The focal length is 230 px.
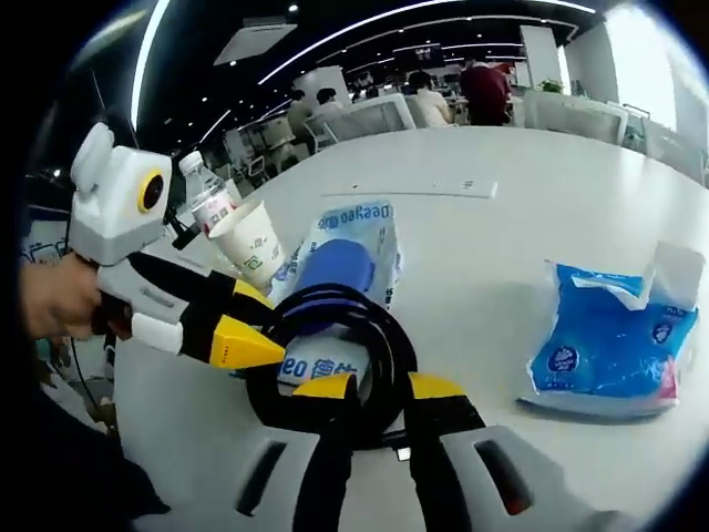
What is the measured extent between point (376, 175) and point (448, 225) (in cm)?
26.1

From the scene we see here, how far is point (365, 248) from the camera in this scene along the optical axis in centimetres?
25.1

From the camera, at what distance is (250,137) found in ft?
12.530

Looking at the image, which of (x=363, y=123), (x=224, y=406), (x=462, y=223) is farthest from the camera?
(x=363, y=123)

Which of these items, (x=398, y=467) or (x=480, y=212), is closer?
(x=398, y=467)

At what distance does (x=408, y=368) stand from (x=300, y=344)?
86 millimetres

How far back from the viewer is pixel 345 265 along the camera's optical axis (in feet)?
0.772

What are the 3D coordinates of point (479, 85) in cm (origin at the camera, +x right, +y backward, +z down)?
(114.2, -175.4, -197.5)

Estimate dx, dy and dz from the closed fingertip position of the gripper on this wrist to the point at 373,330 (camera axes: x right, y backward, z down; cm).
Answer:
(-1.1, -3.1, -1.2)

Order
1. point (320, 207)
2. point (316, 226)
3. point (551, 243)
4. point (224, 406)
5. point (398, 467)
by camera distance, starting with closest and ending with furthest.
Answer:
point (398, 467) < point (224, 406) < point (551, 243) < point (316, 226) < point (320, 207)

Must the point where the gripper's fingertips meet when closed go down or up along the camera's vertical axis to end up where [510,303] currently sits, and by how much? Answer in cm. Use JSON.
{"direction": "up", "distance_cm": 2.6}

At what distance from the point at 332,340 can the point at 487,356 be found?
117 millimetres

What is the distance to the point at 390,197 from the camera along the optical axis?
372mm

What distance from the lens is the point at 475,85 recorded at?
1774 mm

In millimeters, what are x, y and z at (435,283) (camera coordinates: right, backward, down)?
(58, -213, 13)

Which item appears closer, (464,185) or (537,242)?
(537,242)

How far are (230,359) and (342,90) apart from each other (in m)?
4.988

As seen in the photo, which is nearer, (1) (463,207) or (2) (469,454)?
(2) (469,454)

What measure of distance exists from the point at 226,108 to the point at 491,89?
5.178 meters

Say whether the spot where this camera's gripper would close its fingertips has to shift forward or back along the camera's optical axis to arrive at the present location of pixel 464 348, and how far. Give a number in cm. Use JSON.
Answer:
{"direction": "forward", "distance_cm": 3.0}

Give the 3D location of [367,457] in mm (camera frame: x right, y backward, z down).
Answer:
(-4, -115, 121)

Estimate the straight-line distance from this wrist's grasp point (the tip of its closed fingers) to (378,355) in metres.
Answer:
0.021

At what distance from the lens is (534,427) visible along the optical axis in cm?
9.7

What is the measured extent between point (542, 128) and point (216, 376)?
1.128m

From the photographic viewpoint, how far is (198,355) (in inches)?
4.01

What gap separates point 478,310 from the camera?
17.8 cm

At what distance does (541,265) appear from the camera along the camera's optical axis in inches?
7.48
